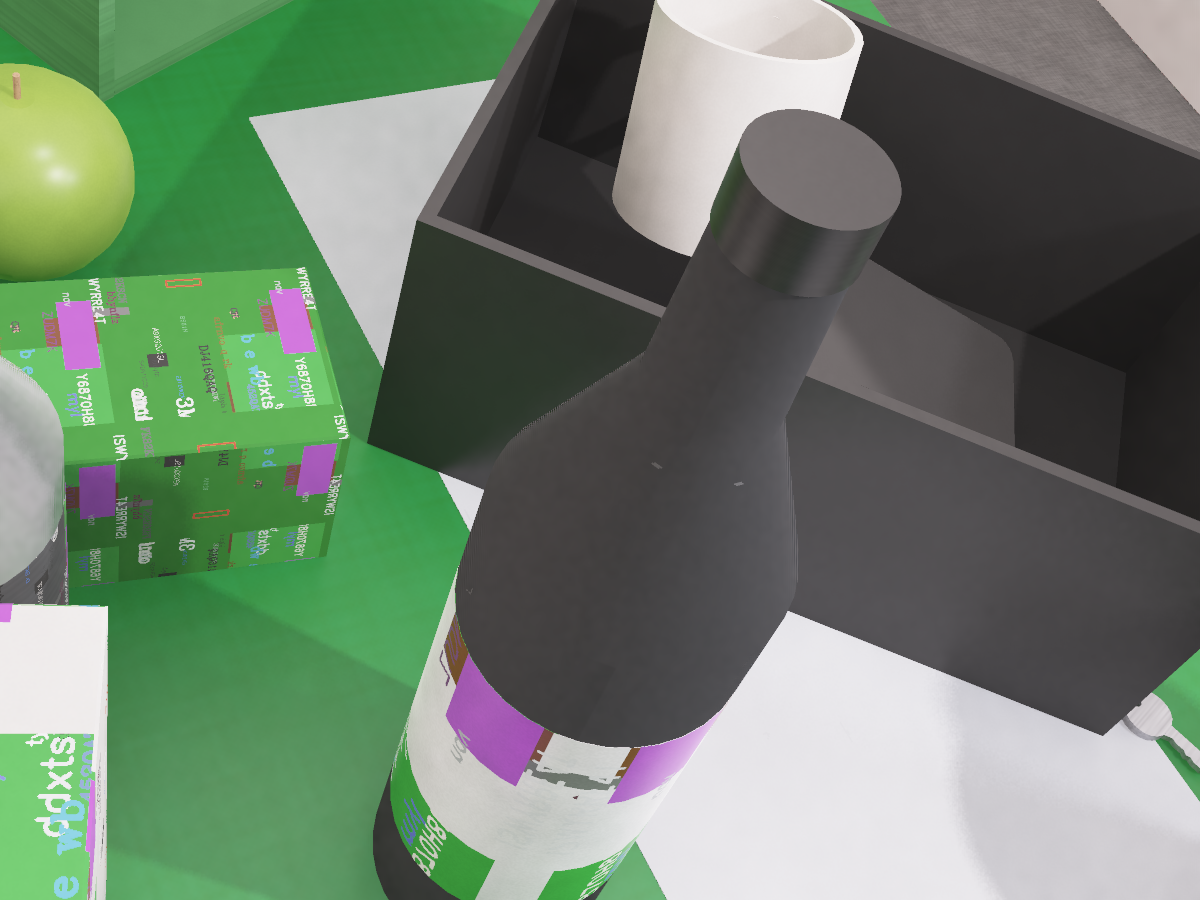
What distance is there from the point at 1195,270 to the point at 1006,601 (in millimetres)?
203

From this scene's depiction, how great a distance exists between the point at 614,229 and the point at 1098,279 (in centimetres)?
21.2

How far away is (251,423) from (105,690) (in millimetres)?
151

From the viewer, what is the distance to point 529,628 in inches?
13.45

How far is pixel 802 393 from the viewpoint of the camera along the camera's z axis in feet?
1.646

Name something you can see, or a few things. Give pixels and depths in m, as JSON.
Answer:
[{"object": "mug", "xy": [720, 99], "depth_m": 0.522}]

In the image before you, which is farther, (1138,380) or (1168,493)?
(1138,380)

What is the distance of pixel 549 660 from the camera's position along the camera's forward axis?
1.129ft

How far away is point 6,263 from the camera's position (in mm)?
556

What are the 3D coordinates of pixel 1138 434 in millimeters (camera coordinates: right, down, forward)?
(230, -7, 665)

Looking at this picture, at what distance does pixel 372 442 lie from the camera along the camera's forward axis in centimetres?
58.5

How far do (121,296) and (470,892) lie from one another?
22.2cm

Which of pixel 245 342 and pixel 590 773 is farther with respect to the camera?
pixel 245 342

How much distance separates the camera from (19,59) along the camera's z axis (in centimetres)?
66.0

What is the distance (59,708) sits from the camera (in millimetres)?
321

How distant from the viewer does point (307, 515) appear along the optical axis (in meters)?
0.526

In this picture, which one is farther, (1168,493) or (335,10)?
(335,10)

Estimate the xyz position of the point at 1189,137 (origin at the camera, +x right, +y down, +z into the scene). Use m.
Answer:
(0.763, -0.405, 2.015)
